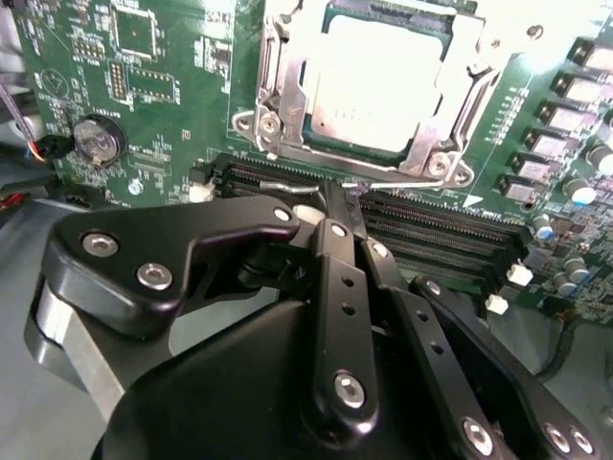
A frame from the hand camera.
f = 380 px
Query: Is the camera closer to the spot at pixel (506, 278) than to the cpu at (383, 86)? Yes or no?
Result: No
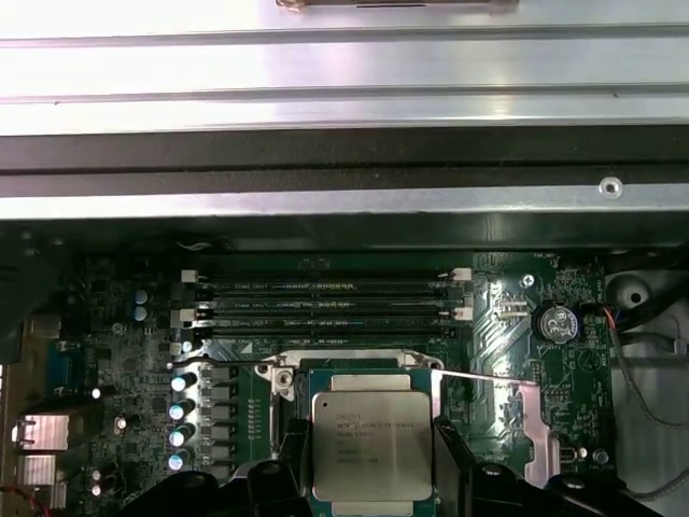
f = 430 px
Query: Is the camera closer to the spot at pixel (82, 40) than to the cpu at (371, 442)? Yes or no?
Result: No
